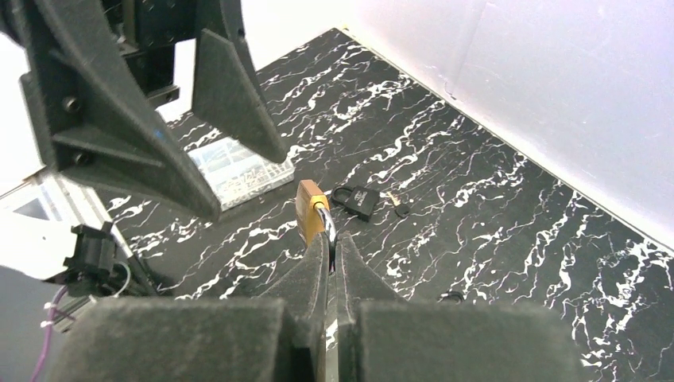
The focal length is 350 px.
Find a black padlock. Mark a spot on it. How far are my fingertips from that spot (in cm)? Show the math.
Where the fingertips would meet: at (319, 235), depth ≈ 14.9 cm
Black padlock: at (358, 198), depth ≈ 63.5 cm
Ahead = object depth - fingertip depth = 63.5 - 14.9 = 48.6 cm
Right of the fingertips ≈ 4.7 cm
Down from the fingertips ≈ -1.0 cm
Straight-line distance = sqrt(ahead^2 + right^2 + down^2) = sqrt(48.6^2 + 4.7^2 + (-1.0)^2) = 48.8 cm
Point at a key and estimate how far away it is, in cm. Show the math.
Position in the image: (400, 208)
Opposite edges: (389, 197), (407, 215)
Apparent span = sqrt((407 - 389)^2 + (215 - 197)^2) = 25 px
Actual span ≈ 4.8 cm
Depth = focal length * actual span / apparent span = 350 * 4.8 / 25 = 67.2 cm
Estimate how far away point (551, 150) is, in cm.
68.2
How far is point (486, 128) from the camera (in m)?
0.75
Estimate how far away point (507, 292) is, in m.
0.57
